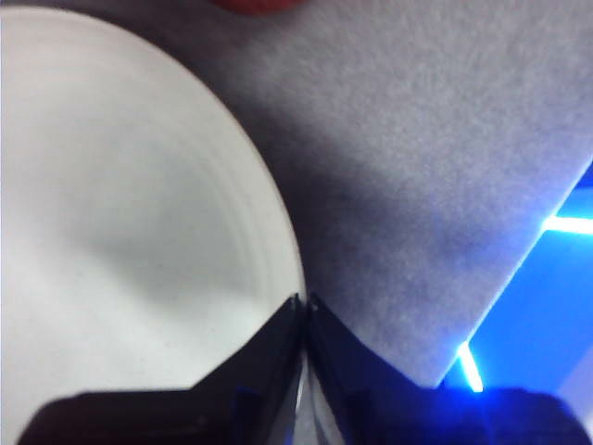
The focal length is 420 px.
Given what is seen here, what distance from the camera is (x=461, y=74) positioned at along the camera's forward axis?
147 millimetres

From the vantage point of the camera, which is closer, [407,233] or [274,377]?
[274,377]

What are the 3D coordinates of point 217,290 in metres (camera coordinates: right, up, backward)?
(-0.033, -0.026, -0.162)

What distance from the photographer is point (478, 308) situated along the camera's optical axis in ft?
0.509

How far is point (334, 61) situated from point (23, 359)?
176 millimetres

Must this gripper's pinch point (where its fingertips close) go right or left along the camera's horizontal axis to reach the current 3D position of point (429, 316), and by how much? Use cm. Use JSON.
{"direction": "right", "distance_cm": 4.7}

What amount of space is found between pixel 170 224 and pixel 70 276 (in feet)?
0.165

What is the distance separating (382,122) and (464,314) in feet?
0.252

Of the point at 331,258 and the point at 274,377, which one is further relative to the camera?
the point at 331,258

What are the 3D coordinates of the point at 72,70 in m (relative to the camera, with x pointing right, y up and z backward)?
(-0.083, 0.055, -0.153)

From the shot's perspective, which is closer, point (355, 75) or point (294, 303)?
point (294, 303)

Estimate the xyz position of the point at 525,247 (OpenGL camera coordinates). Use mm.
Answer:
(79, -8, -151)

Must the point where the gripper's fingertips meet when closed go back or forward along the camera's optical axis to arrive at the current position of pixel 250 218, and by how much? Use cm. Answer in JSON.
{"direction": "forward", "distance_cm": 2.0}

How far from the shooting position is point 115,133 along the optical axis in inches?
6.26

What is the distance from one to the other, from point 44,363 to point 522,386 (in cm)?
21.2

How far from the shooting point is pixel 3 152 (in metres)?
0.167

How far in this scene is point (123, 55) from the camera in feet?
0.481

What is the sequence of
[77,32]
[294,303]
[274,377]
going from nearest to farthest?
[274,377] < [294,303] < [77,32]

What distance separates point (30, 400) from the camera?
0.587ft

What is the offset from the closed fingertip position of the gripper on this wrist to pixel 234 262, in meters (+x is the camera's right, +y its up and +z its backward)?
(-0.026, 0.012, -0.026)

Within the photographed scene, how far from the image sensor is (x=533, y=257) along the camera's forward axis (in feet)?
0.604

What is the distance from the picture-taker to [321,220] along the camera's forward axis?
0.525ft

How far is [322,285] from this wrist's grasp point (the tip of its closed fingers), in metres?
0.031

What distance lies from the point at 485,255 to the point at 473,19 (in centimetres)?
8.2

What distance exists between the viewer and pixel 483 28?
145mm

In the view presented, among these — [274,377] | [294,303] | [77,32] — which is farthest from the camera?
[77,32]
